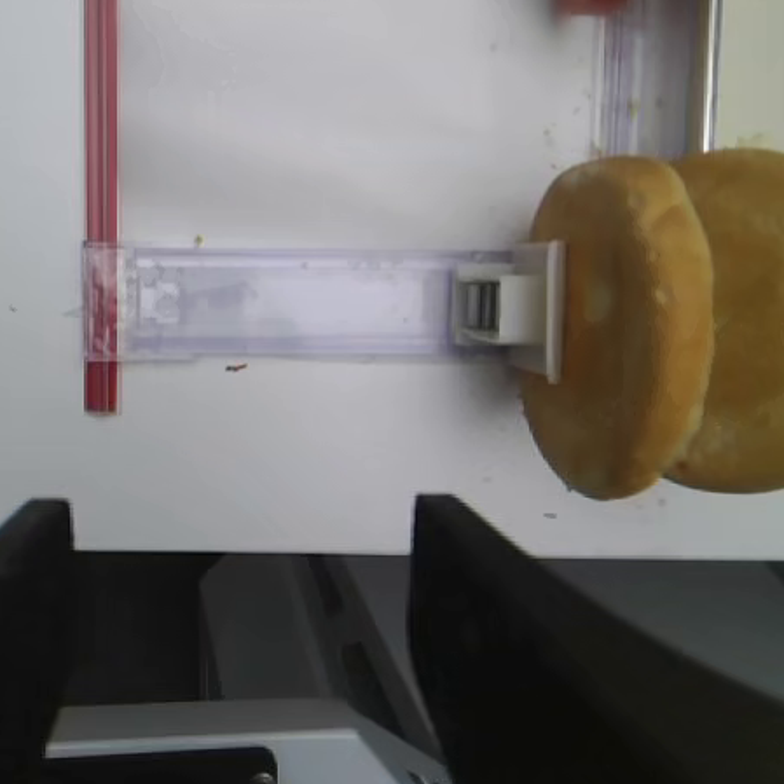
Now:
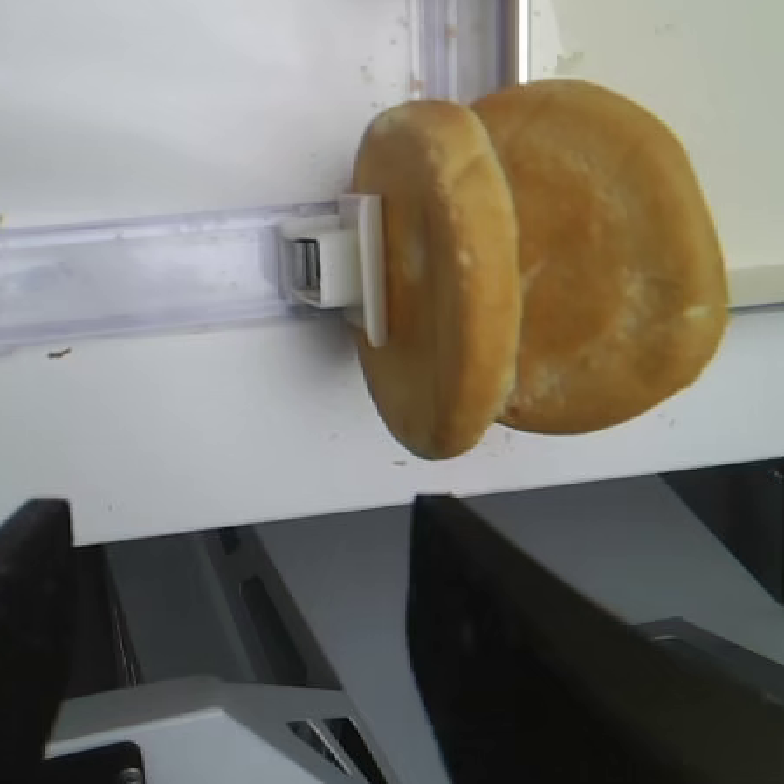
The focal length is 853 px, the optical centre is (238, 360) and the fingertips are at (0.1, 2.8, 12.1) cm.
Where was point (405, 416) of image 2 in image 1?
[576, 455]
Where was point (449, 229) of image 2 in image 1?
[646, 269]
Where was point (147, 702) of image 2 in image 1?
[278, 714]
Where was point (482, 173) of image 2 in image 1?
[680, 221]
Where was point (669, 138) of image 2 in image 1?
out of view
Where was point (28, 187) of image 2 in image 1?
[229, 214]
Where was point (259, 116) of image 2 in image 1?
[444, 167]
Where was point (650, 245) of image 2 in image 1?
out of view
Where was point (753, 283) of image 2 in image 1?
out of view
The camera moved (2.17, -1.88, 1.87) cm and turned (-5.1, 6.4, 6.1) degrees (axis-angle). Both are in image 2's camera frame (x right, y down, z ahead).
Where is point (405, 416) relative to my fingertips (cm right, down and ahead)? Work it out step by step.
In image 1: (576, 455)
Lens distortion: small
Without the rotation = (576, 455) rotated by (5.1, -6.4, -6.1) degrees = (473, 347)
Disparity in y = 347 - 416 = -69 px
Pixels from centre = 347 - 360 = -13 px
Depth = (focal length * move down - pixels from centre * move ahead) / disparity = (853 * (-1.88) - (-13) * 1.87) / (-69) = (-1603.64 - (-24.31)) / (-69) = -1579.33 / (-69) = 22.9 cm
Right of the camera = (x - centre x) * depth / focal length = (405 - 238) * 22.9 / 853 = 4.5 cm
Down from the camera = (y - centre y) * depth / focal length = (416 - 360) * 22.9 / 853 = 1.5 cm
Offset = (right, down, depth) - fingertips = (4.5, 1.5, 22.9) - (0.1, 2.8, 12.1) = (4.4, -1.3, 10.8) cm
Between the fingers? no
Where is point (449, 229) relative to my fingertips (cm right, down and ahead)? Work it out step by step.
In image 1: (646, 269)
Lens distortion: small
Without the rotation = (646, 269) rotated by (5.1, -6.4, -6.1) degrees = (524, 160)
Disparity in x = 524 - 449 = 75 px
Pixels from centre = 524 - 238 = 286 px
Depth = (focal length * move right - pixels from centre * move ahead) / disparity = (853 * 2.17 - 286 * 1.87) / 75 = (1851.01 - 534.82) / 75 = 1316.19 / 75 = 17.5 cm
Right of the camera = (x - centre x) * depth / focal length = (449 - 238) * 17.5 / 853 = 4.3 cm
Down from the camera = (y - centre y) * depth / focal length = (229 - 360) * 17.5 / 853 = -2.7 cm
Offset = (right, down, depth) - fingertips = (4.3, -2.7, 17.5) - (0.1, 2.8, 12.1) = (4.2, -5.5, 5.4) cm
Between the fingers? no
